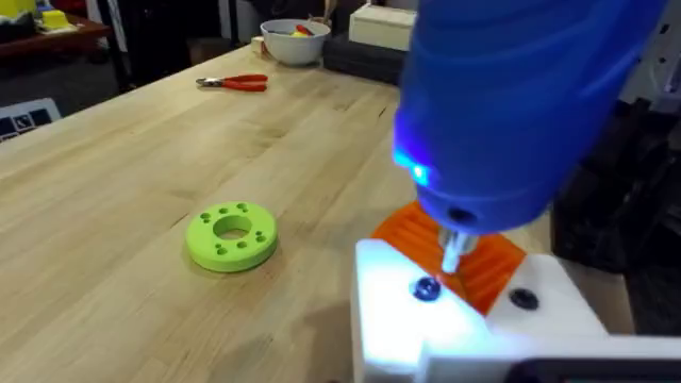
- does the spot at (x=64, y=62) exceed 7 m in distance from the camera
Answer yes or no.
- no
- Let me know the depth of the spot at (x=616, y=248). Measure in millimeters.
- approximately 397 mm
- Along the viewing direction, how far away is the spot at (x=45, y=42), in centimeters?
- approximately 122.3 cm
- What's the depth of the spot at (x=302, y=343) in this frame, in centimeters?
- approximately 31.2 cm
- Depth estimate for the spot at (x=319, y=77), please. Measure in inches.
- approximately 32.1 in
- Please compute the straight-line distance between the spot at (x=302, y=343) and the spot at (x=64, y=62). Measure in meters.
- approximately 3.829 m
